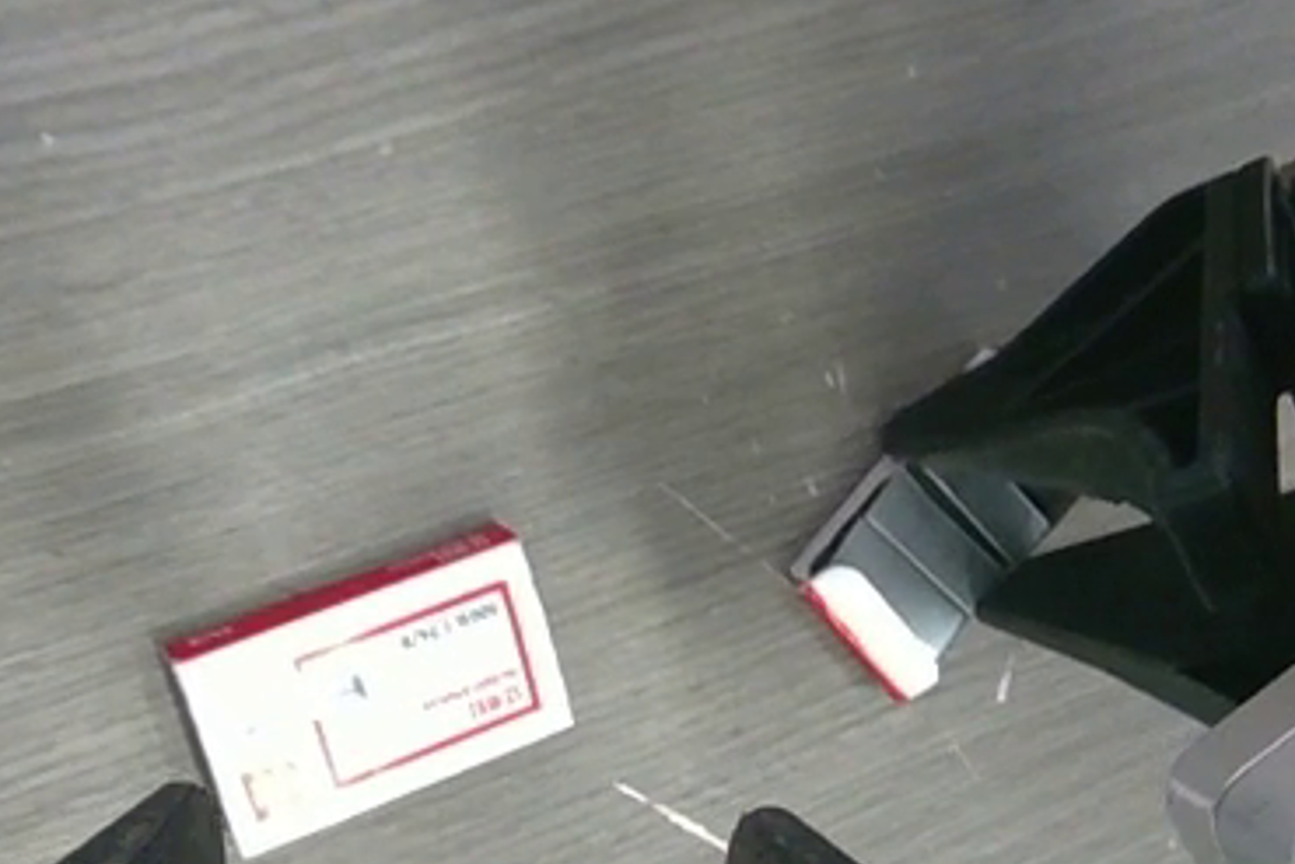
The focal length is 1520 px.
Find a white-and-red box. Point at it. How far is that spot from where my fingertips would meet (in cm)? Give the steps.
Where the fingertips would meet: pixel (464, 827), depth ≈ 14.9 cm
White-and-red box: pixel (372, 687), depth ≈ 27.5 cm
Forward = object depth - fingertip depth = 27.5 - 14.9 = 12.6 cm
Right of the fingertips ≈ -1.9 cm
Down from the fingertips ≈ -1.0 cm
Straight-line distance = sqrt(forward^2 + right^2 + down^2) = sqrt(12.6^2 + (-1.9)^2 + (-1.0)^2) = 12.8 cm
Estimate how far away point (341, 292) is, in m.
0.271
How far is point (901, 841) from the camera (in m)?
0.343
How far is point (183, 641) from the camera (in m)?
0.268
